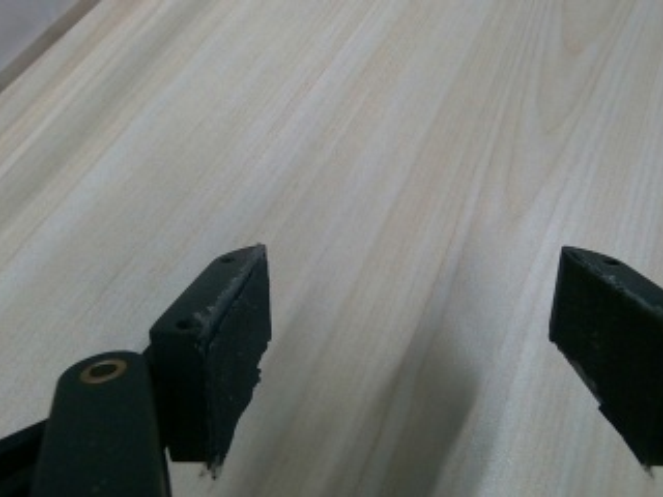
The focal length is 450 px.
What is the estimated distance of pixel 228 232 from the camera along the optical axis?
131mm

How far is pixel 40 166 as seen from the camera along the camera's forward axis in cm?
13.3

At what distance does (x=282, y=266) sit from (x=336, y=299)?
1.8 centimetres

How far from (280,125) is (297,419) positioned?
0.089 metres

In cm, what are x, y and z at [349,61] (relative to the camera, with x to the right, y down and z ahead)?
(0.7, -6.6, 15.8)

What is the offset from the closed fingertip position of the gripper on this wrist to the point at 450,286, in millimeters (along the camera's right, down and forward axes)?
(15, 5, 20)

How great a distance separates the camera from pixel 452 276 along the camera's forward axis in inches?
5.21

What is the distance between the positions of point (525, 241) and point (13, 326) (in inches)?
5.66

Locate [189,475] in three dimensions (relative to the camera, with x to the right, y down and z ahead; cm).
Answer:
(-2.9, 4.7, 9.5)

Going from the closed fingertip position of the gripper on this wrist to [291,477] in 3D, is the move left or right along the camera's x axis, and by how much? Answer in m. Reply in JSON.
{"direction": "left", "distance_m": 0.030}

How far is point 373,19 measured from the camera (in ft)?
0.546

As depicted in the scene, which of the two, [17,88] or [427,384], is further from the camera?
[17,88]

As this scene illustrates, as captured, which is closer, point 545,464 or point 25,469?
point 25,469

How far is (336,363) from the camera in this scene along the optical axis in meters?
0.121

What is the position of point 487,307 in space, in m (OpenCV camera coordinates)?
(0.047, 0.018, 0.130)

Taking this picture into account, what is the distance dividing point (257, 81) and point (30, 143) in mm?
69

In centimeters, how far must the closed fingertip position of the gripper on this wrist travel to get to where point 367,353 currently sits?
2.7

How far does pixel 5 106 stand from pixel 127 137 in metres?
0.036

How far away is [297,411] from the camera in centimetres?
11.6

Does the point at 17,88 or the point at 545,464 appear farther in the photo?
the point at 17,88

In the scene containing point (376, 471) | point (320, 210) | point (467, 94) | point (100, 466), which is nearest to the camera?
point (100, 466)

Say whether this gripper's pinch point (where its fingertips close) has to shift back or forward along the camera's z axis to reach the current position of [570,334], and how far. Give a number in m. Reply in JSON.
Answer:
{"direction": "back", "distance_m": 0.023}

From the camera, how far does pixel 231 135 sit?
14.3 centimetres

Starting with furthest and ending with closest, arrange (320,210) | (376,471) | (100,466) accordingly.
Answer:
(320,210) → (376,471) → (100,466)

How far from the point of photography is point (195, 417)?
6.8cm

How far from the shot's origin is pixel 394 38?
6.46 inches

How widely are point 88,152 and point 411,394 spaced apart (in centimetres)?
11.5
